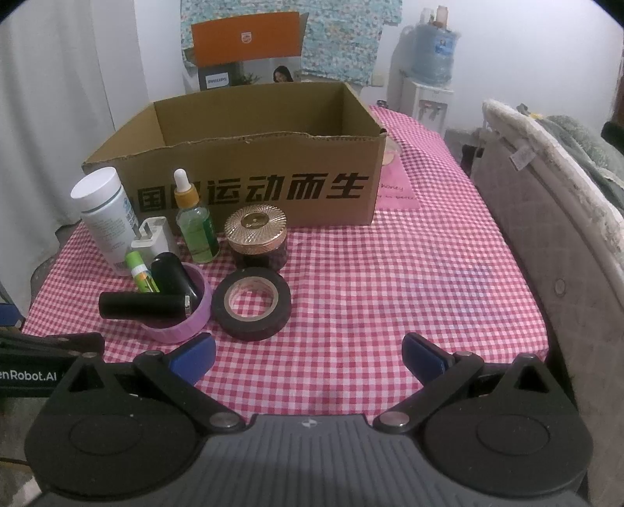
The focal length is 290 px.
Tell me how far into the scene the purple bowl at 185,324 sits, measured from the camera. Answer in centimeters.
21.2 centimeters.
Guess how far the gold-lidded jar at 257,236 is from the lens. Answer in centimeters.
24.5 centimeters.
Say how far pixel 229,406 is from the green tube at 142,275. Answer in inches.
5.2 inches.
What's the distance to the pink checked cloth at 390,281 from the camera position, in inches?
10.4 inches.
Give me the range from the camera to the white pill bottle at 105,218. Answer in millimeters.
220 millimeters.
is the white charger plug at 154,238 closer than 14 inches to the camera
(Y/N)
Y.
